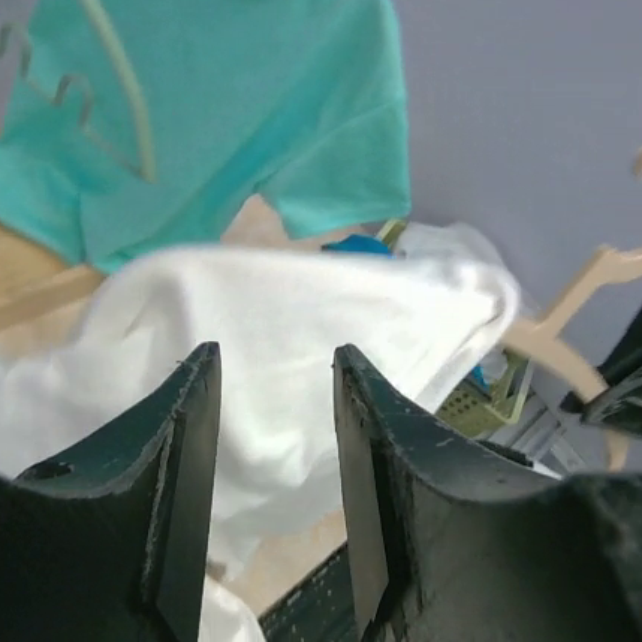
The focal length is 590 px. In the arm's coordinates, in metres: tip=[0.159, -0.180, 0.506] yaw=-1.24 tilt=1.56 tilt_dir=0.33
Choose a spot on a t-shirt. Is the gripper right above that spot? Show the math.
T-shirt: pixel (270, 69)
Spot straight below the gripper: (61, 637)
Error right in the picture ~ 0.049 m
Error up in the picture ~ 0.404 m
Picture right, in the arm's axes = (cos(yaw), sin(yaw)) = (cos(-1.24), sin(-1.24)) = (0.325, -0.946)
Picture up, in the arm's axes = (-sin(yaw), cos(yaw)) = (0.946, 0.325)
Move = error right * picture right + error up * picture up = 0.049 * (0.325, -0.946) + 0.404 * (0.946, 0.325) = (0.398, 0.085) m
Goal = tip + move = (0.159, -0.180) + (0.398, 0.085) = (0.557, -0.095) m
Distance to move = sqrt(0.398**2 + 0.085**2) = 0.407 m
Lined up (within 0.02 m)? 0.407 >= 0.02, so no
